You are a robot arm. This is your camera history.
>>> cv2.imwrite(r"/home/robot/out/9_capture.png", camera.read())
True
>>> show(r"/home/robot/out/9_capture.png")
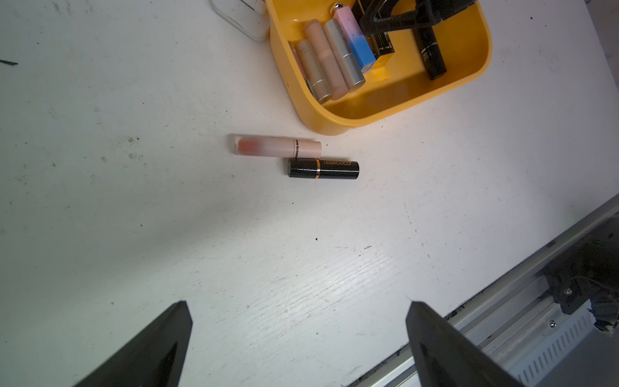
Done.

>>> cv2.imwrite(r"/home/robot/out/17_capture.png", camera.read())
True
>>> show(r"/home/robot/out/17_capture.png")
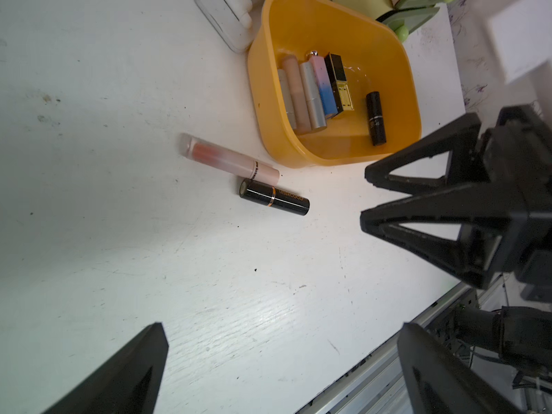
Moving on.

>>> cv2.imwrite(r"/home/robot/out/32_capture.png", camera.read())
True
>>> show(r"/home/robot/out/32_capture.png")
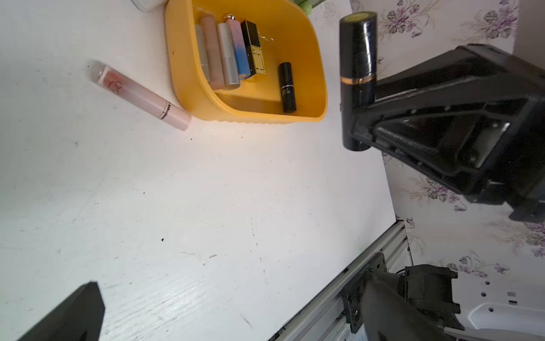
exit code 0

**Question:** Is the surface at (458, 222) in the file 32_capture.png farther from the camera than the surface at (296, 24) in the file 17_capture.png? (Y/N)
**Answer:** Y

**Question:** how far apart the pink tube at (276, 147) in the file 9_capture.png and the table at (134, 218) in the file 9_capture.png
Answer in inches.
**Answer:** 5.7 in

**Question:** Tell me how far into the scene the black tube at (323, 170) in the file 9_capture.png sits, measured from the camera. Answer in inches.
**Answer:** 9.1 in

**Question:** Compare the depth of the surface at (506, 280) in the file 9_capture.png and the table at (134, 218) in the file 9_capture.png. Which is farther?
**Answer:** the surface at (506, 280) in the file 9_capture.png

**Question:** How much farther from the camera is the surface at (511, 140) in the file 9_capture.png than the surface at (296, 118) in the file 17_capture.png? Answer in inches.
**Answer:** 2.7 in

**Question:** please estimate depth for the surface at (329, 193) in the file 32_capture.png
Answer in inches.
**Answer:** 19.9 in

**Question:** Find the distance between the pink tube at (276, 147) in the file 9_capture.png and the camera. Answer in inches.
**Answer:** 8.8 in

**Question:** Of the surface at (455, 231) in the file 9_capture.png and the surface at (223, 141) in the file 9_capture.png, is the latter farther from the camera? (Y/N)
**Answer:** N

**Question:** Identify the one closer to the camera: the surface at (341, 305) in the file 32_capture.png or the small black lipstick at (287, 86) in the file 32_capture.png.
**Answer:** the small black lipstick at (287, 86) in the file 32_capture.png

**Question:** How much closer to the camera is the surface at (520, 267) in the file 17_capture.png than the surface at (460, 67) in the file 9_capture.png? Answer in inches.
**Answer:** 6.3 in

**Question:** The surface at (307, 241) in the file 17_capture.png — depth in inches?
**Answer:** 11.0 in

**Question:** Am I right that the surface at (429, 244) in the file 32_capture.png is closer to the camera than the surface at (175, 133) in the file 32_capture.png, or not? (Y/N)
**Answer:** N

